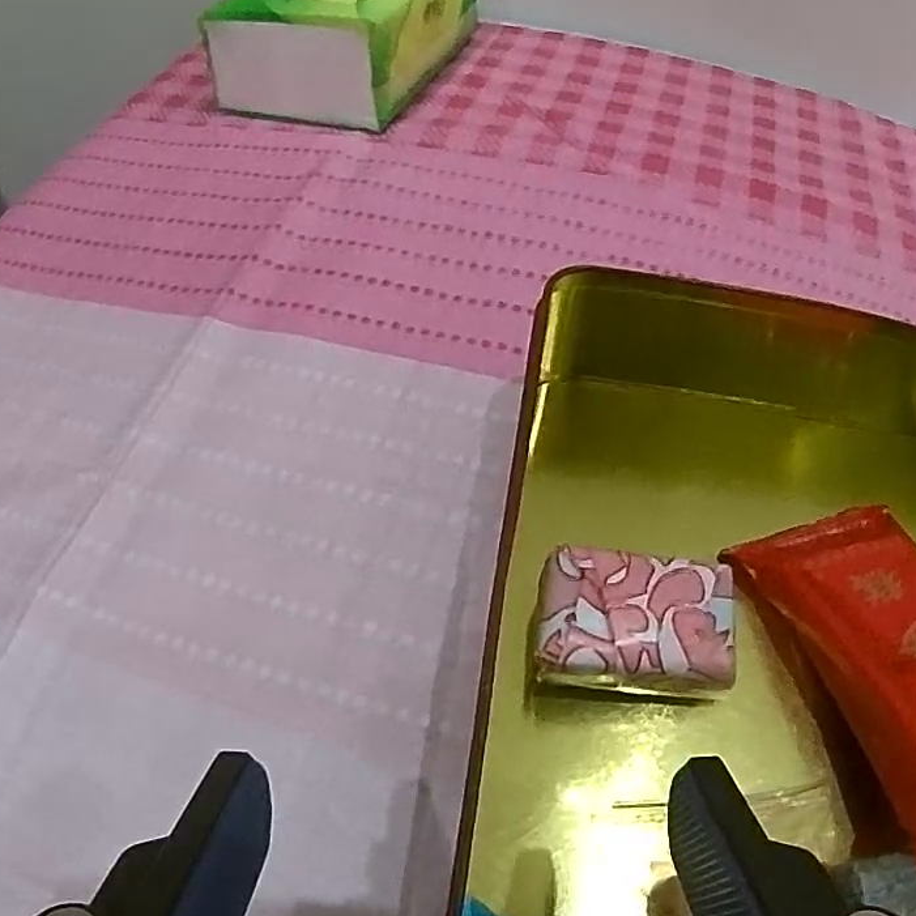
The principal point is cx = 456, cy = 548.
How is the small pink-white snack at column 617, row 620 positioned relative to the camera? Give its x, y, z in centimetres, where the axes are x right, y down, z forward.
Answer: 3.5, 1.4, 18.4
